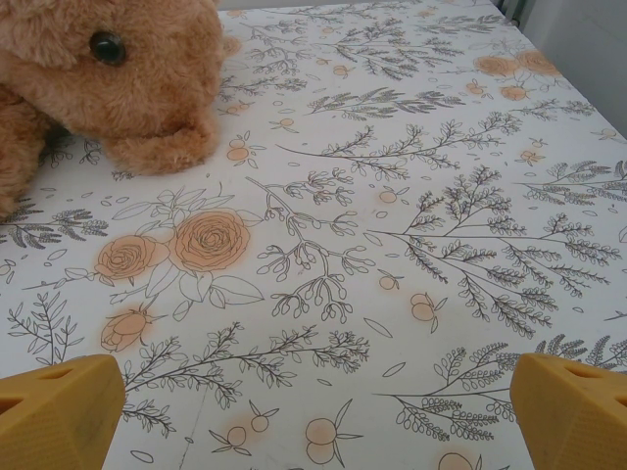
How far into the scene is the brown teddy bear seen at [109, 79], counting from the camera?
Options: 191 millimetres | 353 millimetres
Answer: 191 millimetres
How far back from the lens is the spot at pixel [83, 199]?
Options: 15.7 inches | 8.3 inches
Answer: 8.3 inches
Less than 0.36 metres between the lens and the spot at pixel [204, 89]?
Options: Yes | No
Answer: Yes
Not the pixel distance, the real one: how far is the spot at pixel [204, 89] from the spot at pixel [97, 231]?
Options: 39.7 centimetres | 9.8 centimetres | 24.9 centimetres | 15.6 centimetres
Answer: 9.8 centimetres
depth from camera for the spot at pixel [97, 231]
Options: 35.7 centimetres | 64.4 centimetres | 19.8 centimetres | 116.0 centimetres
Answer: 19.8 centimetres
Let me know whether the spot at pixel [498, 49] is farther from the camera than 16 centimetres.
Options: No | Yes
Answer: Yes
